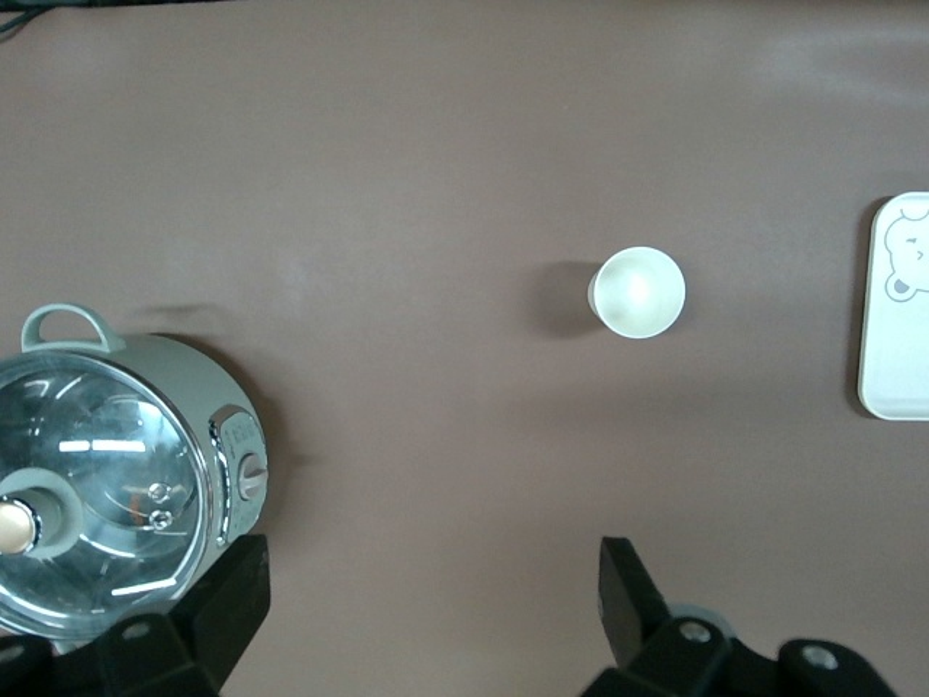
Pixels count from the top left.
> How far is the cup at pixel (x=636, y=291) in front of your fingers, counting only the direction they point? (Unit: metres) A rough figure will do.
0.35 m.
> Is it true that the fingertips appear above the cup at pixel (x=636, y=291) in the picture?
No.
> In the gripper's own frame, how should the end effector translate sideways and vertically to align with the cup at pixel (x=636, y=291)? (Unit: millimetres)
161 mm right; 89 mm up.
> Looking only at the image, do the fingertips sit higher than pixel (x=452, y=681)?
Yes.
